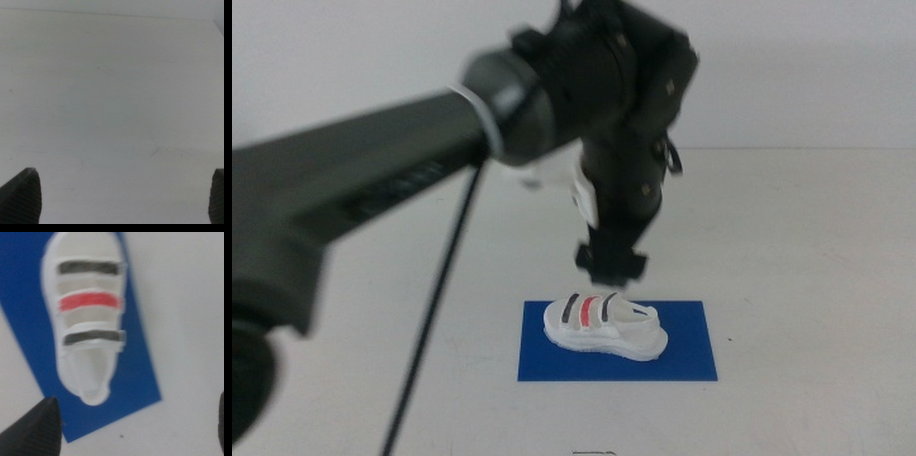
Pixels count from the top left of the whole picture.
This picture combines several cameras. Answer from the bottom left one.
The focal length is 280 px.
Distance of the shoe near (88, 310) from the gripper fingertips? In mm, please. 104
